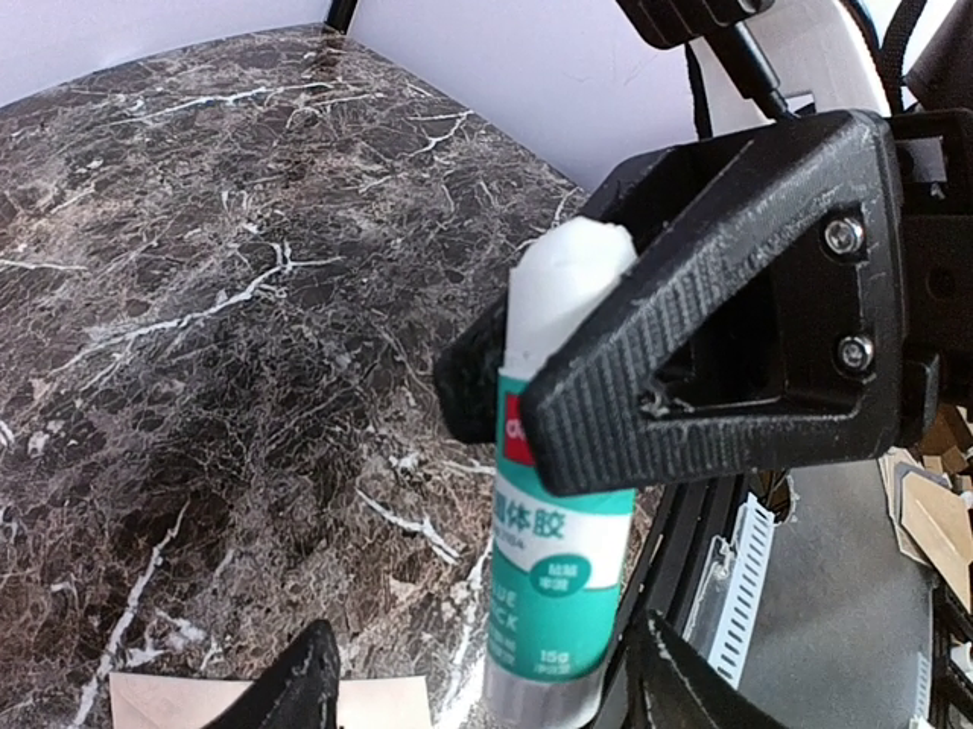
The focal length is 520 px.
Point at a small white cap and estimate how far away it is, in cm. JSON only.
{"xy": [579, 258], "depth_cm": 7.0}
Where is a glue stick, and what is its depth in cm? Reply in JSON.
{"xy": [558, 547], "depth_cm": 7.4}
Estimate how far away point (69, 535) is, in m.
0.203
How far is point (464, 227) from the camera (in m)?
0.473
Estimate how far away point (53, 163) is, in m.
0.319
